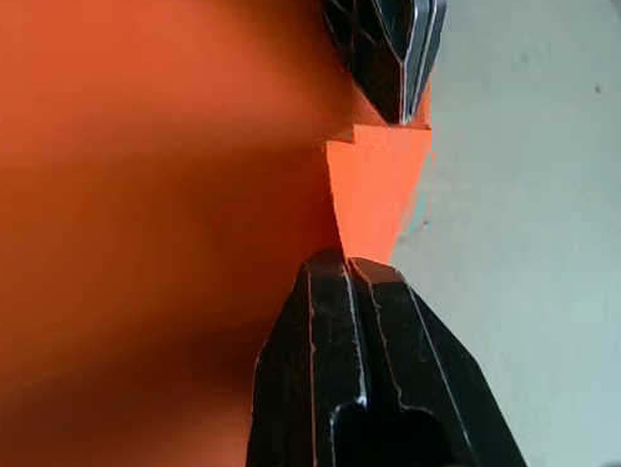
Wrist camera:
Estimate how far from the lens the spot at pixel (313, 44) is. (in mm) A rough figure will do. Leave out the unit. 129
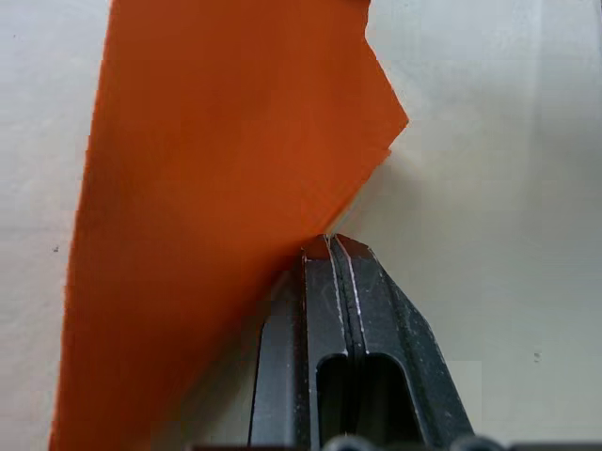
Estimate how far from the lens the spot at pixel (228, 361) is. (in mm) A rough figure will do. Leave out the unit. 79
